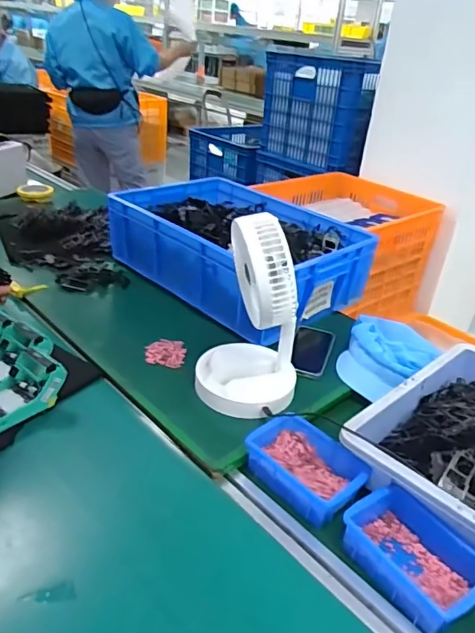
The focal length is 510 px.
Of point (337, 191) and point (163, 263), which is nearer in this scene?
point (163, 263)

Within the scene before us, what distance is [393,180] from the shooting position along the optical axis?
1883mm

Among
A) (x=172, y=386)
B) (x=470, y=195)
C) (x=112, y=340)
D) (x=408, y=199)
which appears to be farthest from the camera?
(x=470, y=195)

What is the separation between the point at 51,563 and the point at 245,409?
0.322 metres

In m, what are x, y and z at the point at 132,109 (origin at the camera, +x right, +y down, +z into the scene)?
(-0.460, -0.909, 2.227)

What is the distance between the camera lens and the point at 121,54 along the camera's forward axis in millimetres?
2029

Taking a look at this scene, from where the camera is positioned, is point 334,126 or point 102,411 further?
point 334,126

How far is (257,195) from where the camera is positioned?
1273 mm

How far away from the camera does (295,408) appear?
0.793 meters

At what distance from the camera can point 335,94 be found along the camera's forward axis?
1730mm

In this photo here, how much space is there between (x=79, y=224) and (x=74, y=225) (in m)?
0.018

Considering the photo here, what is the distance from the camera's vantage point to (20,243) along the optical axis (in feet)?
3.850

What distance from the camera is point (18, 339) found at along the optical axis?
2.584 ft

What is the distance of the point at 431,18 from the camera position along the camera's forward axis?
152.6 cm

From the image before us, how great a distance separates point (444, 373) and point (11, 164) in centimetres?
124.1

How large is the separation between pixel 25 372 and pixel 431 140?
5.315 feet

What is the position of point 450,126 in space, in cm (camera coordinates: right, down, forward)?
(74.0, -66.0, 176.3)

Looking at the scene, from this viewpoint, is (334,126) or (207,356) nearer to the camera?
(207,356)

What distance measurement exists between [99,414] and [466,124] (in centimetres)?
162.8

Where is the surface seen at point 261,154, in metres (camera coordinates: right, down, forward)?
(0.095, -0.639, 1.995)

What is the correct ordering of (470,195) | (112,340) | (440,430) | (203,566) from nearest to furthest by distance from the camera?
(203,566) < (440,430) < (112,340) < (470,195)

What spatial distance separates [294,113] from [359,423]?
1.491 meters

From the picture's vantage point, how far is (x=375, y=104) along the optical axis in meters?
1.703
